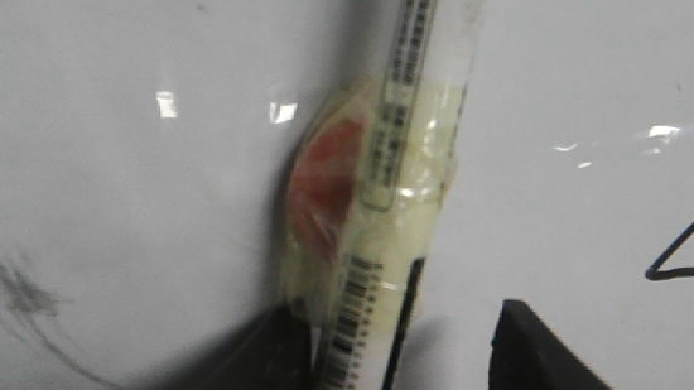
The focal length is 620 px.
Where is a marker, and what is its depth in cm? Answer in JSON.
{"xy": [410, 133], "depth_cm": 9.8}
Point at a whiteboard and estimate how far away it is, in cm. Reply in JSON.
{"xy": [174, 20], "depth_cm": 10.6}
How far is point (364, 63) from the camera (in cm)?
12.1
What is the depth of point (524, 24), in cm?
13.4
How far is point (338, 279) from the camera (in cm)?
9.8
